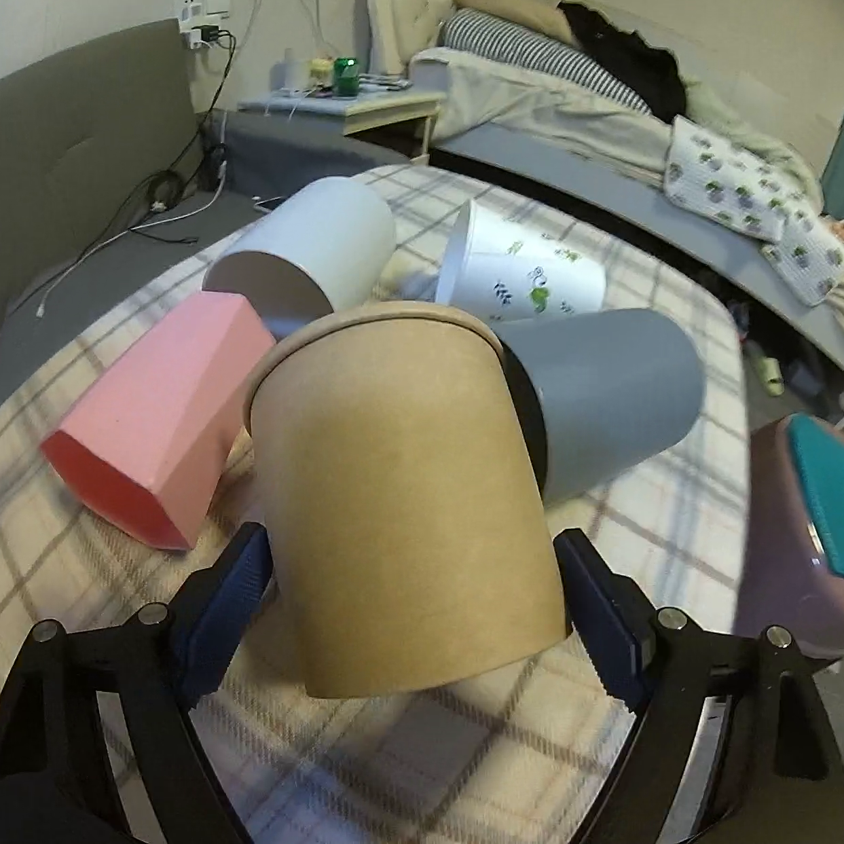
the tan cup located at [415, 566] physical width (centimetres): 6.7
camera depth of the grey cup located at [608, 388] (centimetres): 13.0
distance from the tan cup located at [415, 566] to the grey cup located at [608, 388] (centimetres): 9.1
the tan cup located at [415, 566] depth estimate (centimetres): 7.9
